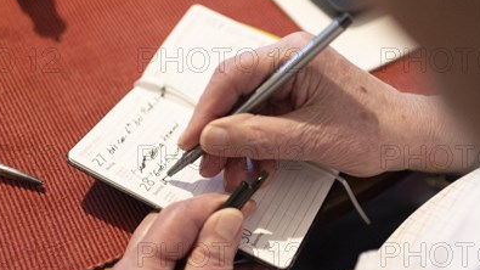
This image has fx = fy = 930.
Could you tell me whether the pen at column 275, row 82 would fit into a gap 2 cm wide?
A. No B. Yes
B. Yes
